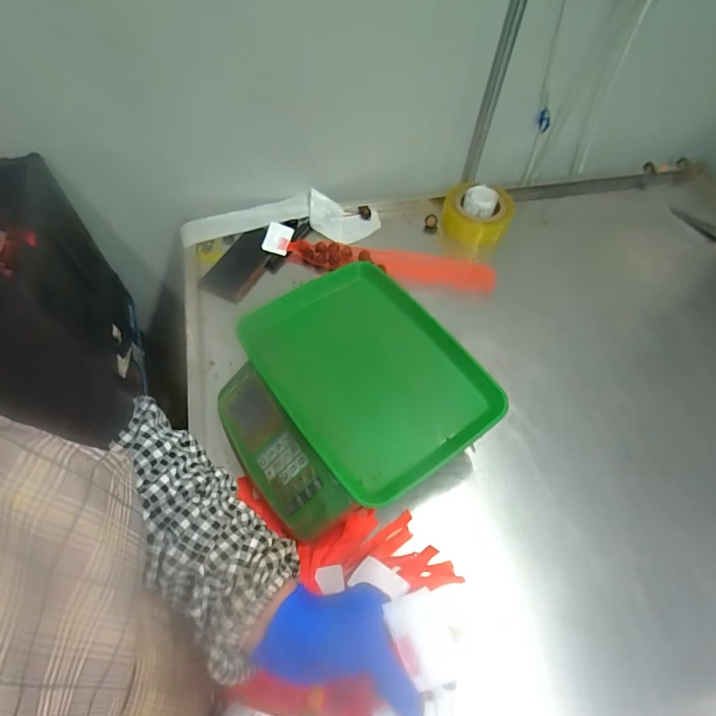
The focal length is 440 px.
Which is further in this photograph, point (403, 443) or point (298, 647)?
point (403, 443)

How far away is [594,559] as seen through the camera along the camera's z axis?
1.766ft

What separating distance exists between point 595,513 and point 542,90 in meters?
0.765

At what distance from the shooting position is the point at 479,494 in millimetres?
573

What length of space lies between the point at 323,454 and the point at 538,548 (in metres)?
0.295

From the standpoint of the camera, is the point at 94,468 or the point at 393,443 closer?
the point at 94,468

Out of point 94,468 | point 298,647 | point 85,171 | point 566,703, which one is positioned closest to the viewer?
point 94,468

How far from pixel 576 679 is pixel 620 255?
0.697 meters

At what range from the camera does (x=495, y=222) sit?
81.6 cm

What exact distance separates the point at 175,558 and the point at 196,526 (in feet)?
0.086

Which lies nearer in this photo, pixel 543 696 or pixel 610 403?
pixel 543 696

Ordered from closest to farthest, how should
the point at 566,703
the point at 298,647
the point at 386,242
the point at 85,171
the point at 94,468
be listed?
1. the point at 94,468
2. the point at 298,647
3. the point at 566,703
4. the point at 85,171
5. the point at 386,242

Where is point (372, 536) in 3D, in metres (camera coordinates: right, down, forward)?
(0.017, 0.217, 0.536)

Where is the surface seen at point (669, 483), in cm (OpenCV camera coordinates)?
(41.7, 16.7, 59.1)

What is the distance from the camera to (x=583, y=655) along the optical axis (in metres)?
0.479

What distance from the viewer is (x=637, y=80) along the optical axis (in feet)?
2.628

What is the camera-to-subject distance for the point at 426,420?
1.706 ft

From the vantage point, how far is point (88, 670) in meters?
0.219

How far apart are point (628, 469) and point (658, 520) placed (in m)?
0.068

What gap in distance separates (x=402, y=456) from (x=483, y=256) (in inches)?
19.84

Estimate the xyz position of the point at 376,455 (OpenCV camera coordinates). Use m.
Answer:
(0.021, 0.108, 0.489)

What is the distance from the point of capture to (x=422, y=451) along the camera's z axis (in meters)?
0.497

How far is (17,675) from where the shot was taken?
0.589ft
